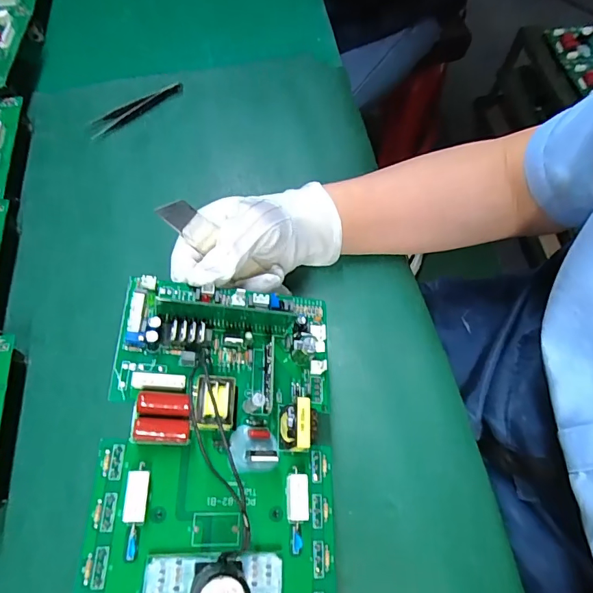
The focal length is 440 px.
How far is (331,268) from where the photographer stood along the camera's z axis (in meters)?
0.38

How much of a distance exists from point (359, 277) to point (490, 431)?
0.615 feet

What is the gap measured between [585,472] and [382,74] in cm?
76.3

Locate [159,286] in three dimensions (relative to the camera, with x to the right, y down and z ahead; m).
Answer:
(-0.084, -0.006, 0.270)

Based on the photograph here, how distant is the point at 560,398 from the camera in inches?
12.72

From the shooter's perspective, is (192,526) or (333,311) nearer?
(192,526)

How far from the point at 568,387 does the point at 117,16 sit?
0.88 meters

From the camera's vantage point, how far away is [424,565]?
290 millimetres

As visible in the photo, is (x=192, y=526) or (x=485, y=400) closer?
(x=192, y=526)

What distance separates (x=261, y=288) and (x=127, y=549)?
0.17 meters

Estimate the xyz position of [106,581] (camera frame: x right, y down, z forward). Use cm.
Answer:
(-8.8, 13.2, 20.3)

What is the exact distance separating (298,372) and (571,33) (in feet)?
4.13

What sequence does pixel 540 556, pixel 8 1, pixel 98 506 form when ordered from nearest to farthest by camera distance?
pixel 98 506
pixel 540 556
pixel 8 1

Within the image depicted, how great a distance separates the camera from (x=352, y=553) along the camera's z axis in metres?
0.29

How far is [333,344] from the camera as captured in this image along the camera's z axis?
1.149ft

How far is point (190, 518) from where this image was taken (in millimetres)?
224

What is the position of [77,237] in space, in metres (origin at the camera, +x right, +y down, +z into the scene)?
(-0.193, -0.052, 0.387)

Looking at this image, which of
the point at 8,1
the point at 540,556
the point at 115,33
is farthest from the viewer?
the point at 115,33

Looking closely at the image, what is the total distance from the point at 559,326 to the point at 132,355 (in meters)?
0.30

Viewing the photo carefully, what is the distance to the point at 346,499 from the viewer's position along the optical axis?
0.30 metres

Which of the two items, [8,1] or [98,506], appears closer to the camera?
[98,506]

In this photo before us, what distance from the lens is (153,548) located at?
0.701 ft

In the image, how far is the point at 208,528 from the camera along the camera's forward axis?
0.22 meters
